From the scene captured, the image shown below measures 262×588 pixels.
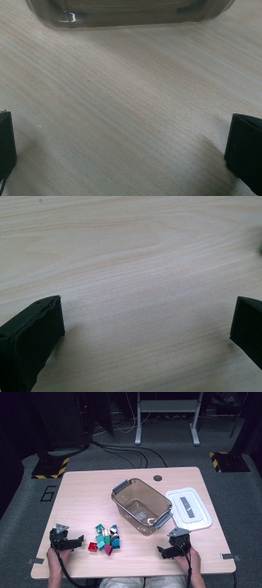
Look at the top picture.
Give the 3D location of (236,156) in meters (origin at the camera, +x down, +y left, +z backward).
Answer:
(0.022, -0.038, -0.084)

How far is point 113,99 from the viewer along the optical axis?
0.111 m

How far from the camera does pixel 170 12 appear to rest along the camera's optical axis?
0.471ft

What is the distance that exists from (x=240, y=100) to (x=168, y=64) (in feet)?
0.134

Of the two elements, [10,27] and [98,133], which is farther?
[10,27]

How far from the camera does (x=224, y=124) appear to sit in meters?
0.112

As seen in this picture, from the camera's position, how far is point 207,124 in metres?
0.110

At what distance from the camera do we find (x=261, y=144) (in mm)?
74

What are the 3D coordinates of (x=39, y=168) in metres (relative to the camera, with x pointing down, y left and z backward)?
(0.031, 0.040, -0.090)

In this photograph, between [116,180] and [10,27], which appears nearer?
[116,180]

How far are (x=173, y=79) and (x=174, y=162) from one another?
45mm

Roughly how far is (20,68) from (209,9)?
0.123 m

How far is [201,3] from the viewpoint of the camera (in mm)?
150

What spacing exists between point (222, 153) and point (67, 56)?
93 mm

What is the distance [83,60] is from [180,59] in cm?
5.5

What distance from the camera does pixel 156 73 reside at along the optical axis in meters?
0.122

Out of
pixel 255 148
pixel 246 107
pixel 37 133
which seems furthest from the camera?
pixel 246 107

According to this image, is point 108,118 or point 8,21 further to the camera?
point 8,21

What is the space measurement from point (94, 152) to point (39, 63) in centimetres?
5.9

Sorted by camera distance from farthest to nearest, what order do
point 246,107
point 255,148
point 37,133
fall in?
point 246,107 > point 37,133 > point 255,148

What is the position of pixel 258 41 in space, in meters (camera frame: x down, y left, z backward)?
(-0.034, -0.075, -0.142)

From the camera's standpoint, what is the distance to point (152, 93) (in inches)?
4.54

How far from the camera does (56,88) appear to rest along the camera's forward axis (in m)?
0.110
